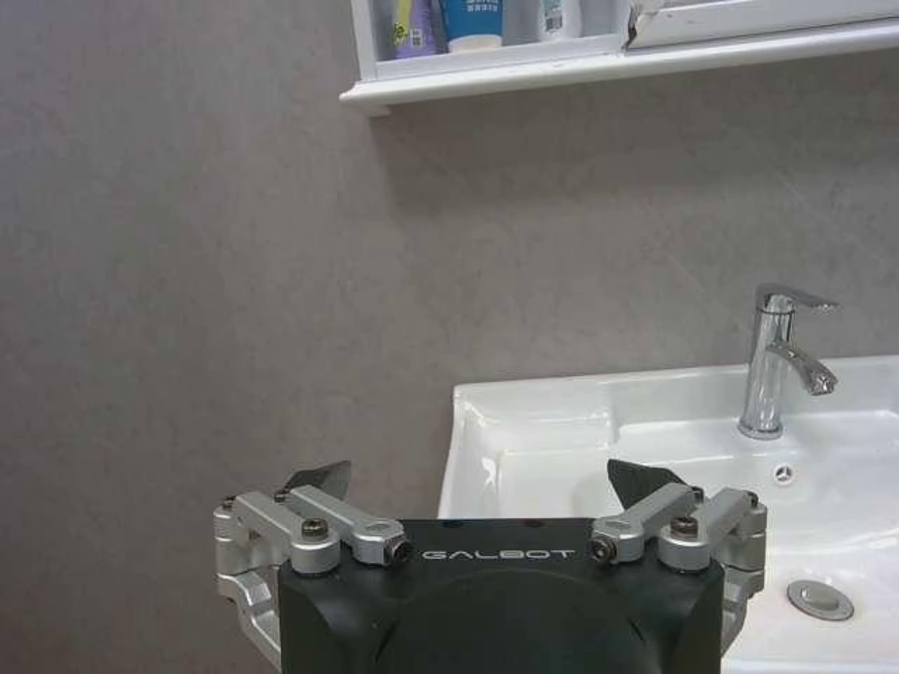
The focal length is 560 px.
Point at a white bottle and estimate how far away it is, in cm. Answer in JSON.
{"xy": [559, 21], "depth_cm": 58.7}
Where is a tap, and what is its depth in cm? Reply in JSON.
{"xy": [776, 351], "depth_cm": 64.9}
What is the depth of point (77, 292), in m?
0.800
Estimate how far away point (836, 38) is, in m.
0.534
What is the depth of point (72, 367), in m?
0.836
